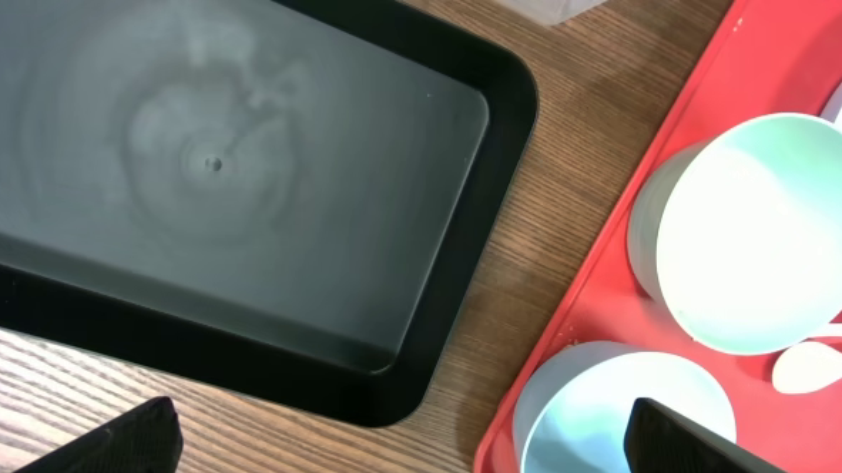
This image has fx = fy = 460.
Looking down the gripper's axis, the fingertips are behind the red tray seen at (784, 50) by 0.21 m.
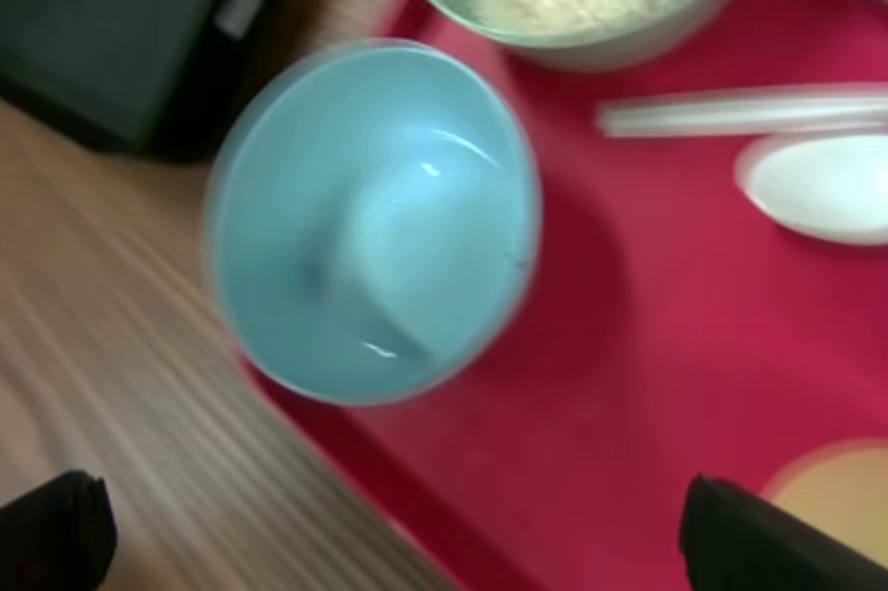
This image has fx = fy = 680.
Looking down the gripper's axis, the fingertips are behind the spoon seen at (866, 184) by 0.11 m.
